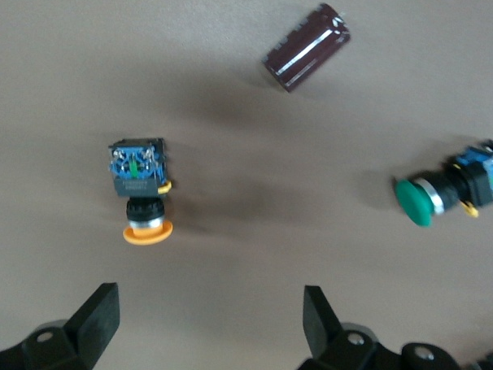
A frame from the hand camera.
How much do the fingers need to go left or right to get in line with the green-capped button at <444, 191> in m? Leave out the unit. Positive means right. +0.163
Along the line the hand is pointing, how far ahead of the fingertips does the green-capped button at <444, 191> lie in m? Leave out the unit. 0.065
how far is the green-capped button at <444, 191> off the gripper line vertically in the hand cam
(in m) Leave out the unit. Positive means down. -0.042
